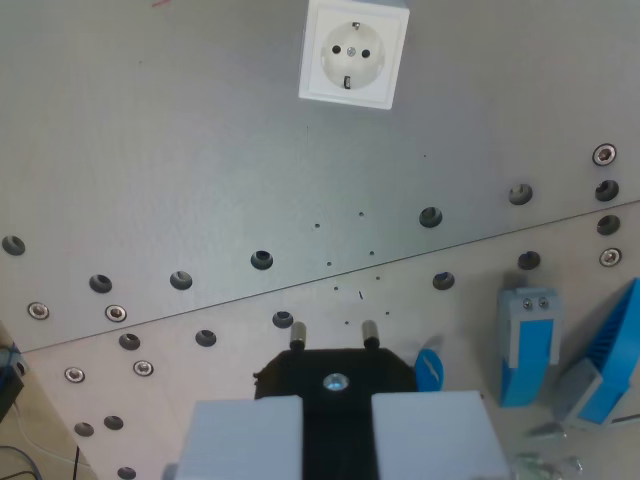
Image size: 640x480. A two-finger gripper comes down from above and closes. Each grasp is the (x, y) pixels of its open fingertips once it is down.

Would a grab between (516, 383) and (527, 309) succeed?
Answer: No

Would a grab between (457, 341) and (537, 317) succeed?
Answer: No

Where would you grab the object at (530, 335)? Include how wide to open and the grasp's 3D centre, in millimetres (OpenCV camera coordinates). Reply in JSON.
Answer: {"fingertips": [[477, 336], [566, 335]], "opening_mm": 75, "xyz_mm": [167, 71, 524]}

